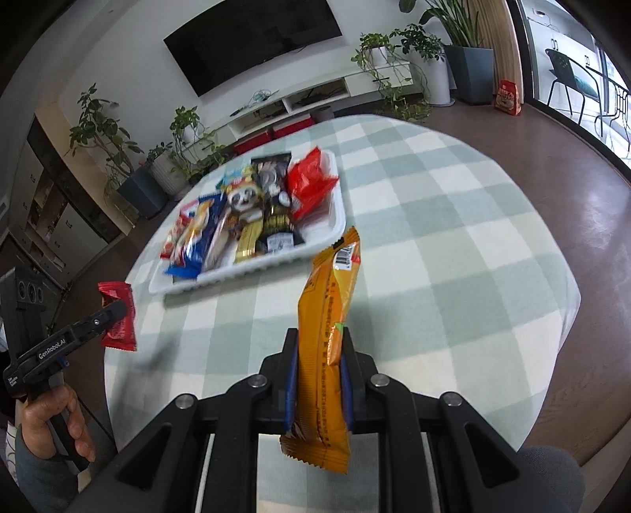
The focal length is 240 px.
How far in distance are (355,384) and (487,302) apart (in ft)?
0.472

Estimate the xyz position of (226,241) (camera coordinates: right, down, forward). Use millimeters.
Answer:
(-118, -43, 304)

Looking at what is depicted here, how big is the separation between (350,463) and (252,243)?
8.84 inches

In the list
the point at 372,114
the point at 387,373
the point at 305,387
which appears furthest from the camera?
the point at 372,114

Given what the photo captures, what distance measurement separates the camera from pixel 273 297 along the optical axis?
22.9 centimetres

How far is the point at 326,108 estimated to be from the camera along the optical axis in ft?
5.927

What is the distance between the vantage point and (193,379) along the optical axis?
7.93 inches

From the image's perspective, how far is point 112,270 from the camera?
202.7 centimetres

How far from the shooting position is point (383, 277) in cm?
19.9

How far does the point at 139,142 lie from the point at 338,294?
2.976 m

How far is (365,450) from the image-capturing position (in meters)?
0.123

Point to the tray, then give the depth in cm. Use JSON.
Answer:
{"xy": [339, 214], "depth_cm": 22.0}

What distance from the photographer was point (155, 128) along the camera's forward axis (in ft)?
5.822

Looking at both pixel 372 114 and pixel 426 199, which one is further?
pixel 372 114

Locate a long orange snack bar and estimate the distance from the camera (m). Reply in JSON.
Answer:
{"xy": [327, 311], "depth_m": 0.090}

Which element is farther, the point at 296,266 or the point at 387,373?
the point at 296,266

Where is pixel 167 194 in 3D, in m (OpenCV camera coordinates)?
(-1.695, -0.900, 2.272)

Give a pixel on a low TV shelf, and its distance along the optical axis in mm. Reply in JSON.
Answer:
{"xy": [300, 102], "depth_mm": 1770}

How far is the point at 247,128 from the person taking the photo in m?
1.912

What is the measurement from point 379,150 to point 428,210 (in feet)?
0.532
